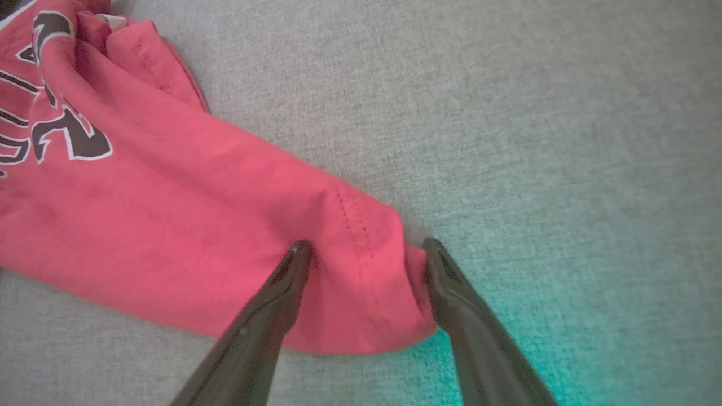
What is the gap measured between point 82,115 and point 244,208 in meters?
0.13

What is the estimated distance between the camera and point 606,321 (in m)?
0.08

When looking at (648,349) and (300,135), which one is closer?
(648,349)

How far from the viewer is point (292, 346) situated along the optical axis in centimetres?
9.9

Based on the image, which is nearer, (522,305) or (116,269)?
(522,305)

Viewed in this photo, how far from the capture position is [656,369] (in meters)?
0.08

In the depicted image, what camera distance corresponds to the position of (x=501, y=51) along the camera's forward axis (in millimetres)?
111

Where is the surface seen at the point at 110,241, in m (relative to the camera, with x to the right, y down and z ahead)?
(-0.117, 0.007, 0.127)

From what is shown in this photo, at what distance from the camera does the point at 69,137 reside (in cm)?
15.0

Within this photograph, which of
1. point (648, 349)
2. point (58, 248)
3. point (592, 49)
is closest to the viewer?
point (648, 349)

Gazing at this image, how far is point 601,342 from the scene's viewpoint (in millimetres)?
81

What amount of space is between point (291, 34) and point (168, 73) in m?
0.07

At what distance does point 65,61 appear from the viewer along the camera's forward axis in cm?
13.9

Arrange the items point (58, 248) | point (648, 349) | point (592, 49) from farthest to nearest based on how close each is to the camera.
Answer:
point (58, 248) > point (592, 49) > point (648, 349)

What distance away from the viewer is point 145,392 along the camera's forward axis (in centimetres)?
11.0

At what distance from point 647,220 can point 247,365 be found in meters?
0.12

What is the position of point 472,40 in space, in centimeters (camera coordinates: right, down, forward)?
(4.7, -7.8, 11.5)

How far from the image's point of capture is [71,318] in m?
0.13

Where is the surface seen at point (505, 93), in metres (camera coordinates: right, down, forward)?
(0.055, -0.051, 0.105)

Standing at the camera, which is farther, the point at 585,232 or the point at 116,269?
the point at 116,269

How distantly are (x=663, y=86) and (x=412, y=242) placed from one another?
4.22 inches

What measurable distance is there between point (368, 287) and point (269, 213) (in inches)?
1.87

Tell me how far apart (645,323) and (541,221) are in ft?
0.14
